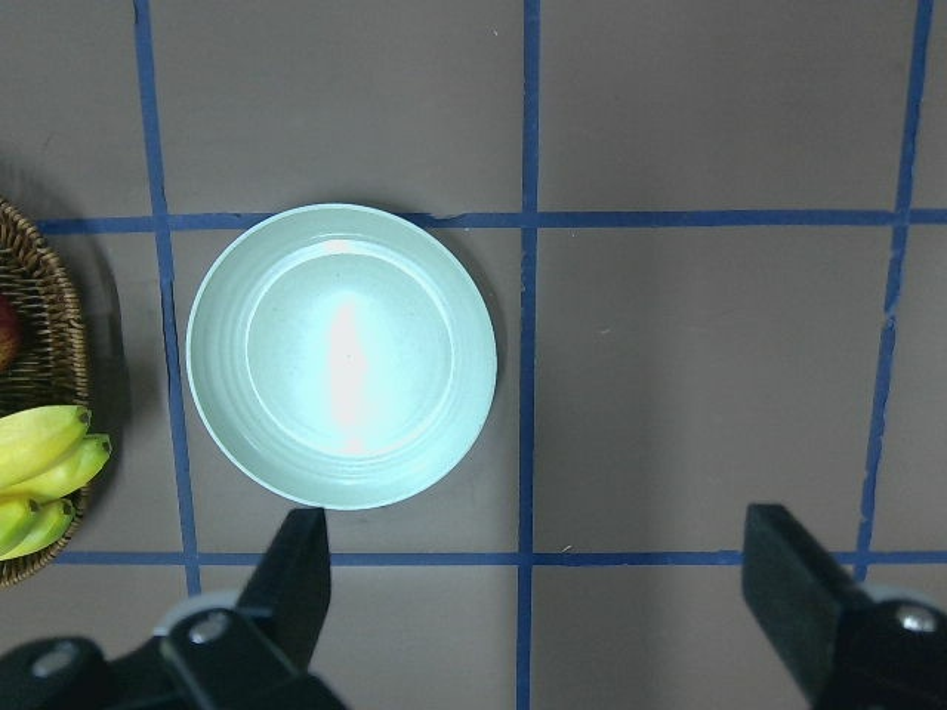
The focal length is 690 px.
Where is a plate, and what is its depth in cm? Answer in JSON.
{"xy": [344, 346], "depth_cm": 45.2}
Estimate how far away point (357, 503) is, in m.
0.46
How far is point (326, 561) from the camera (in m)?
0.14
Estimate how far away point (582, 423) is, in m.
0.47
